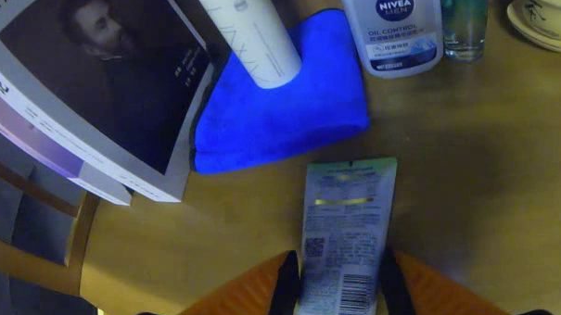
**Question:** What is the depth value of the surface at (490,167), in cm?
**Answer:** 14.7 centimetres

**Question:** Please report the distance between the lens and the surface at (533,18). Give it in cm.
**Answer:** 13.4 centimetres

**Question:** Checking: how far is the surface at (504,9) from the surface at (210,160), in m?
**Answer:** 0.299 metres

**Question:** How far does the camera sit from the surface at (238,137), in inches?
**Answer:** 8.4 inches

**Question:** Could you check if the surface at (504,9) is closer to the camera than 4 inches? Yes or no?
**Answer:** no

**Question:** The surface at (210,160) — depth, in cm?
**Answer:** 22.8 centimetres

